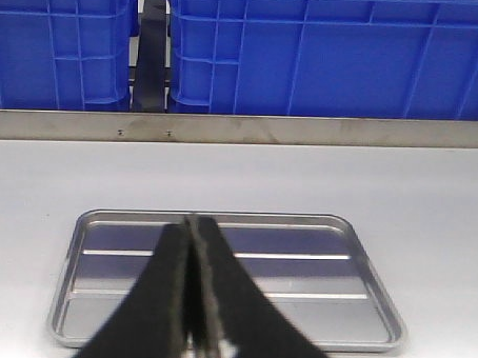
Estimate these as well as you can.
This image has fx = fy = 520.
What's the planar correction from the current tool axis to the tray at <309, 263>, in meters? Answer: right by 0.097 m; down by 0.182 m
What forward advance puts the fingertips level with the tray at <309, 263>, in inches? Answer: 9.8 in
